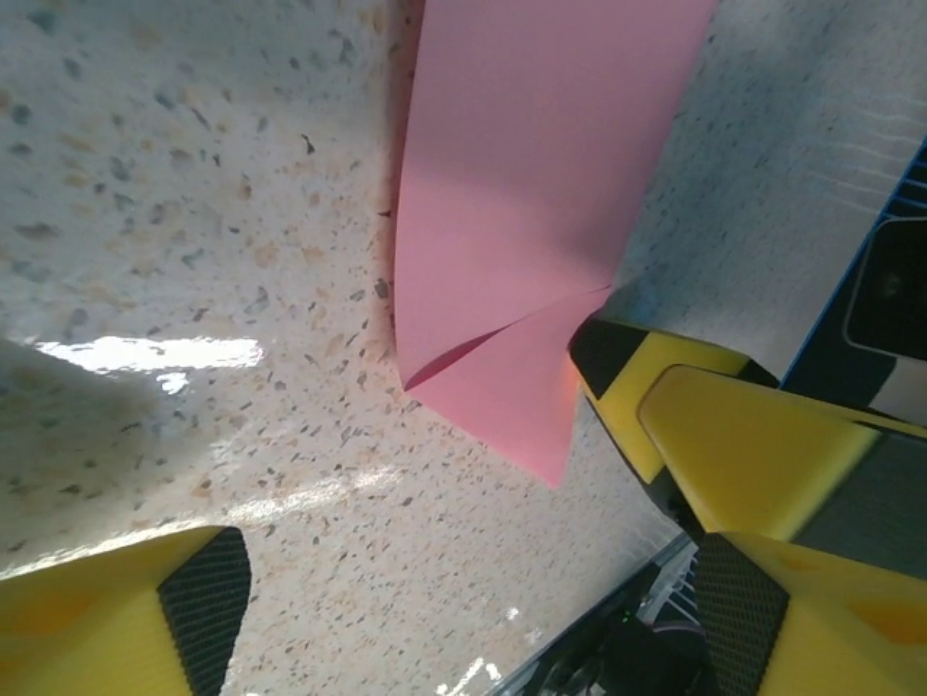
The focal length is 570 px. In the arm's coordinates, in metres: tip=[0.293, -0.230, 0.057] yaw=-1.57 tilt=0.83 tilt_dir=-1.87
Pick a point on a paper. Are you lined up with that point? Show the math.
Paper: at (522, 189)
Going straight down, the gripper lands at: (311, 411)
Offset right in the image ≈ 0.062 m
Offset up in the image ≈ 0.030 m
Image right, in the arm's axes = (cos(yaw), sin(yaw)) = (cos(-1.57), sin(-1.57)) = (0.001, -1.000)
Image up, in the arm's axes = (-sin(yaw), cos(yaw)) = (1.000, 0.001)
Move = offset right · image right + offset up · image up = 0.062 · (0.001, -1.000) + 0.030 · (1.000, 0.001) = (0.030, -0.062) m
New position = tip + move = (0.293, -0.230) + (0.030, -0.062) = (0.323, -0.292) m
Length of the move = √(0.030² + (-0.062)²) = 0.069 m
Lined up (within 0.02 m)? 0.069 ≥ 0.02, so no
